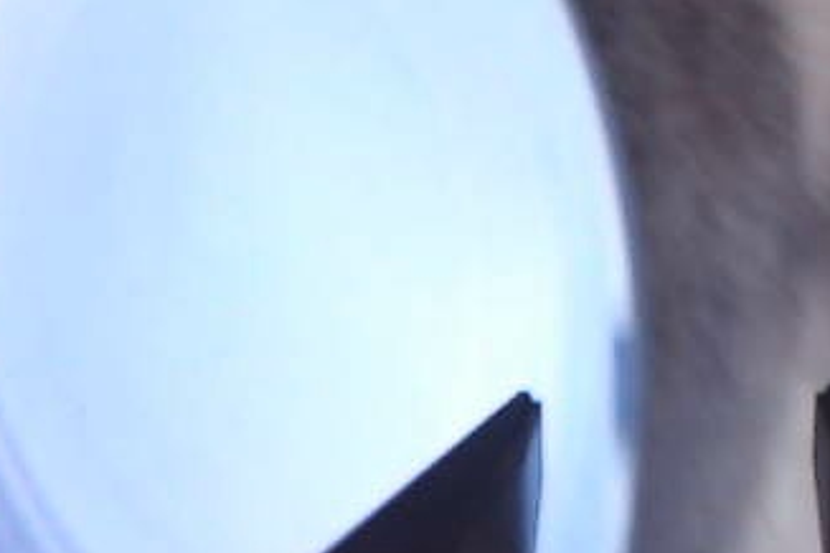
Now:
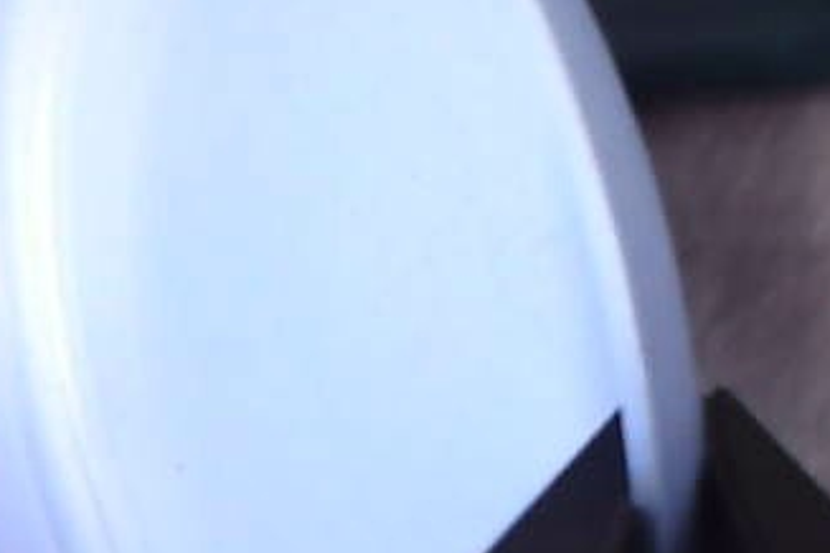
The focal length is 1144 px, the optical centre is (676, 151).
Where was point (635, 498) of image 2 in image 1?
on the gripper
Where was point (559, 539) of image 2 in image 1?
on the gripper
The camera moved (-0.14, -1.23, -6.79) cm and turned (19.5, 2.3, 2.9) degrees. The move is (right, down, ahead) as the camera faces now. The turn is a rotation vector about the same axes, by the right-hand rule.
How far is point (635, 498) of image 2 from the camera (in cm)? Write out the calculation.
In image 1: it moves with the camera, so can't triangulate
Estimated depth: about 9.7 cm
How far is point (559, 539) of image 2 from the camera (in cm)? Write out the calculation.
In image 1: it moves with the camera, so can't triangulate
Estimated depth: about 8.9 cm
